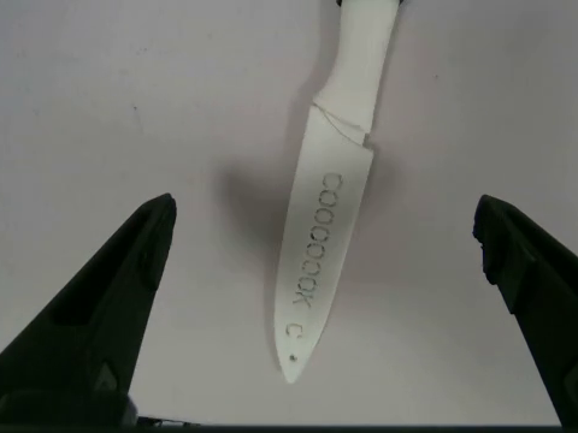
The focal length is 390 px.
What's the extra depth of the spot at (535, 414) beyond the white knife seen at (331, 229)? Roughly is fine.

1in

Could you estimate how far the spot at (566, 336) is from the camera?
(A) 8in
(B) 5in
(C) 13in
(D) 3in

(D)

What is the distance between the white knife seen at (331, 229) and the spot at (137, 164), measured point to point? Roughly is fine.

3in

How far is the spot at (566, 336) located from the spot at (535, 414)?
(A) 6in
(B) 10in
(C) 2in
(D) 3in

(A)

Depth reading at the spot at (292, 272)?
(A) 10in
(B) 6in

(B)

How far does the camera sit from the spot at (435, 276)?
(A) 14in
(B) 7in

(B)

